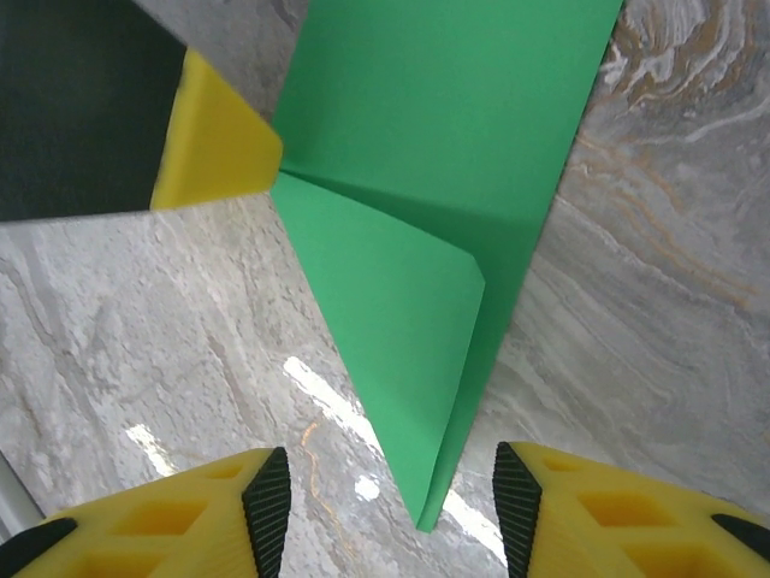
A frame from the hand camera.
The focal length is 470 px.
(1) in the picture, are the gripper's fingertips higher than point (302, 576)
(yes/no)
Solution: yes
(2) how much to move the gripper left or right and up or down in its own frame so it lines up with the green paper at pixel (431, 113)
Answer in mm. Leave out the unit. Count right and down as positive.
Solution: (14, -59)
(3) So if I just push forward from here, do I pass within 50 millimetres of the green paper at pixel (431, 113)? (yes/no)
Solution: no
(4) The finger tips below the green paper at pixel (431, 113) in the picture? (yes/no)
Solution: yes
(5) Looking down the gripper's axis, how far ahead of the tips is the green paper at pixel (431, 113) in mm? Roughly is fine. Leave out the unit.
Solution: 92
